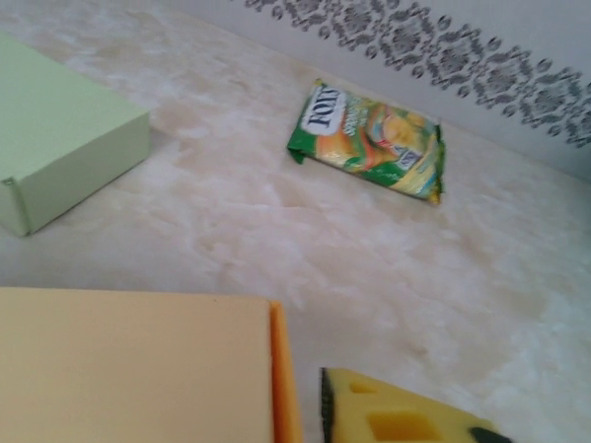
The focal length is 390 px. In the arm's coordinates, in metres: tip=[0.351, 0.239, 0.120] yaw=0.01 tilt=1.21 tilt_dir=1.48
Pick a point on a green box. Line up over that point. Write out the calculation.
Green box: at (44, 139)
Spot straight below the gripper: below the picture
Gap right in the picture ≈ -0.128 m
Gap up in the picture ≈ 0.155 m
Picture right, in the arm's axes = (cos(yaw), sin(yaw)) = (cos(0.01), sin(0.01)) = (1.000, 0.010)
Picture up, in the arm's axes = (-sin(yaw), cos(yaw)) = (-0.010, 1.000)
Move = gap right · picture right + gap up · picture up = -0.128 · (1.000, 0.010) + 0.155 · (-0.010, 1.000) = (-0.130, 0.154) m
New position = tip + move = (0.351, 0.239) + (-0.130, 0.154) = (0.221, 0.393) m
Length of the move = √((-0.130)² + 0.154²) = 0.202 m
Lined up to begin with (within 0.02 m)? 0.202 ≥ 0.02, so no
